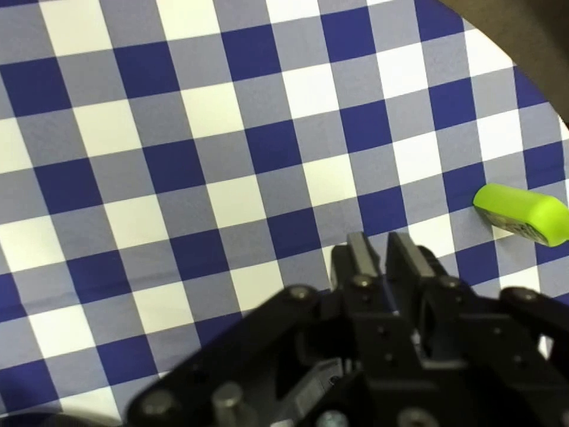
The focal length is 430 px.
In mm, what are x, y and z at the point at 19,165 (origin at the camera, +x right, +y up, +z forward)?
(-212, 39, 356)

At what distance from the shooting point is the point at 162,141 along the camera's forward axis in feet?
1.212

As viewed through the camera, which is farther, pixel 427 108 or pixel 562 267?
pixel 562 267

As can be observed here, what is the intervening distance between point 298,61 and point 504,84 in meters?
0.197

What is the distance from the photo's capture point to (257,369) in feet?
0.308

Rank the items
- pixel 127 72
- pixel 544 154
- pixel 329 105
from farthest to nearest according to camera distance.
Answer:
pixel 544 154, pixel 329 105, pixel 127 72

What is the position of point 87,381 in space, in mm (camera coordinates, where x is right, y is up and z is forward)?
(-177, -150, 397)

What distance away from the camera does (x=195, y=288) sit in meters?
0.396

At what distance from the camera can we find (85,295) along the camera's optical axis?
38.3cm

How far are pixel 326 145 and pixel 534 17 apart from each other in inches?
42.31

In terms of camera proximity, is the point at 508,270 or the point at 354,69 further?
the point at 508,270

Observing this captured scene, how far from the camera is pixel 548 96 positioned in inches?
46.41

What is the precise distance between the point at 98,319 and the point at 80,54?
223 mm

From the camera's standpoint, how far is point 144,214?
14.88 inches

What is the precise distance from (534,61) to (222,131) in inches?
44.19

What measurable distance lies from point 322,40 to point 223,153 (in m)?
0.129

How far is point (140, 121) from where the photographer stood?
0.364 metres

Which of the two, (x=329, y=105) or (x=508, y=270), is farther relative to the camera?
(x=508, y=270)

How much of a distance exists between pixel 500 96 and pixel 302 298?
1.228 ft

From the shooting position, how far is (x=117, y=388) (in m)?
0.402

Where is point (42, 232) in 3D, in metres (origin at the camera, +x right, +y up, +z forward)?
(-0.201, -0.015, 0.368)

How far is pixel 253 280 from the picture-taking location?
403 millimetres

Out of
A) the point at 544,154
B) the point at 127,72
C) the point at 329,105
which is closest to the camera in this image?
the point at 127,72
